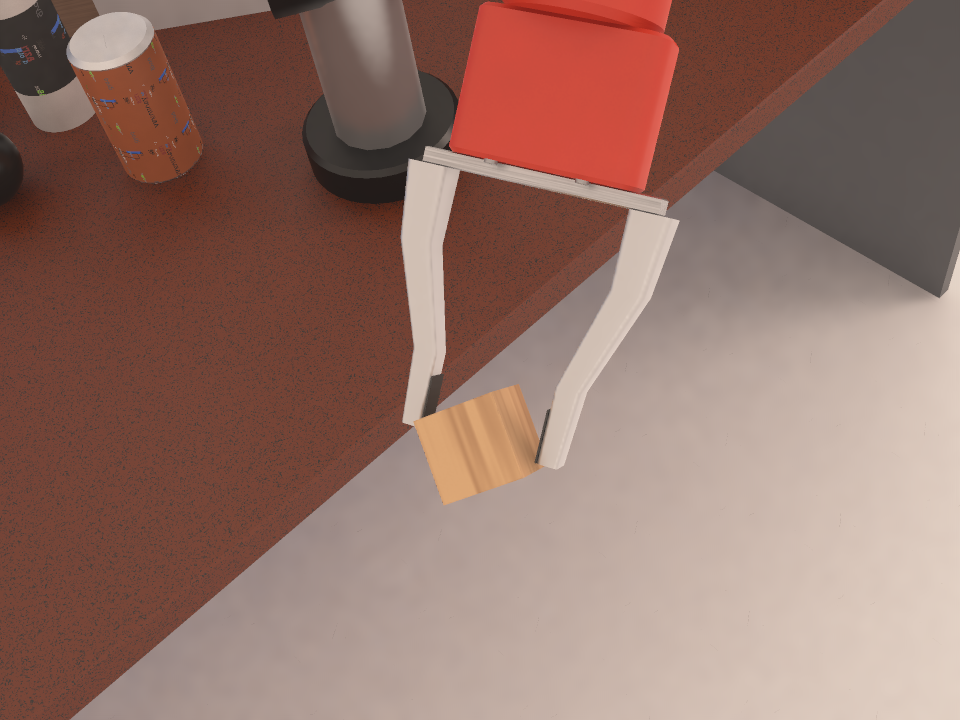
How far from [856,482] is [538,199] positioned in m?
0.697

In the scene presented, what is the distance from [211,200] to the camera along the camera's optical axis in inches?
36.06

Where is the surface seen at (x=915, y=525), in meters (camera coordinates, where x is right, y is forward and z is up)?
(0.498, 1.333, -0.189)

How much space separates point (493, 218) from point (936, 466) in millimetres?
769

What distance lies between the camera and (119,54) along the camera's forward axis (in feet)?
2.761

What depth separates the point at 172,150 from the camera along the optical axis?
912 millimetres

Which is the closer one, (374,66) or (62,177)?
(374,66)

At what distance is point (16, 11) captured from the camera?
0.899 m

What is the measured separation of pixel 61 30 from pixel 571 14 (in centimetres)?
68.1

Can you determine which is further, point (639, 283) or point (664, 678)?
point (664, 678)

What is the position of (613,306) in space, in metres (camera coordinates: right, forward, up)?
(0.046, 0.403, 0.019)

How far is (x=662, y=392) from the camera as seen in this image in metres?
1.486

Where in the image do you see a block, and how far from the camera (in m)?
(479, 444), 0.413 m

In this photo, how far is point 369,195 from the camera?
0.878m

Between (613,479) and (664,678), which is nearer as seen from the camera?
(664,678)

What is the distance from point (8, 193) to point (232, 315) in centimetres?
23.1

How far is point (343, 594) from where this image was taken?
137.5cm

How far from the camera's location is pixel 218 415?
78.9 centimetres
